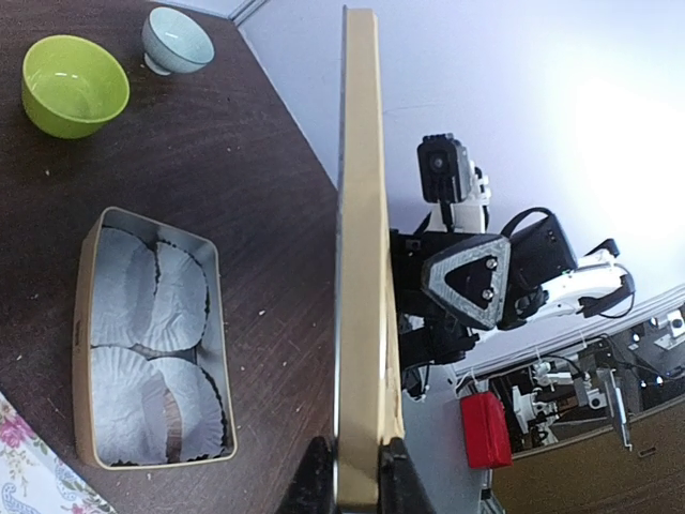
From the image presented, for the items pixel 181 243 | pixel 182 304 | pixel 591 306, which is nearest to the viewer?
pixel 182 304

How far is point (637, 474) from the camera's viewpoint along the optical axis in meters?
1.747

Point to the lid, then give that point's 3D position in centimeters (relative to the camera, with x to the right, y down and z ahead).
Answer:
[359, 246], at (0.2, -0.5, 9.1)

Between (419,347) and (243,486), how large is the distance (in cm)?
38.9

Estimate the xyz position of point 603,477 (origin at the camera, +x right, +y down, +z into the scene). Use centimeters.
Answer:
(186.5, 156.3, 191.8)

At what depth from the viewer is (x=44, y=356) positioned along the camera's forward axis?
0.615ft

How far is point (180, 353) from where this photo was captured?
0.908ft

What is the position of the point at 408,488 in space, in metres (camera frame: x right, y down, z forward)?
(0.012, 0.047, 0.066)

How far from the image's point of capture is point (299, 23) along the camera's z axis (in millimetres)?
648

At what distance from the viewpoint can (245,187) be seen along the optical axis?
467 mm

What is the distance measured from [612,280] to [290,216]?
0.484m

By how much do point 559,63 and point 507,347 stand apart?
62.4cm

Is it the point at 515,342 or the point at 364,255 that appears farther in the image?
the point at 515,342

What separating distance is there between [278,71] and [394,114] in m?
0.279

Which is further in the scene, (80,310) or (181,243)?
(181,243)

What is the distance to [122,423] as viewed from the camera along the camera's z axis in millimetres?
215

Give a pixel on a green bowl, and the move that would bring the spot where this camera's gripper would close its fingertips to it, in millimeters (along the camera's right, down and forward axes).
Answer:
(74, 70), offset (-279, -250, 157)

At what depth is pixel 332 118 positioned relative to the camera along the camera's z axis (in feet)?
2.359

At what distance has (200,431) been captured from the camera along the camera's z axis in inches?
9.89
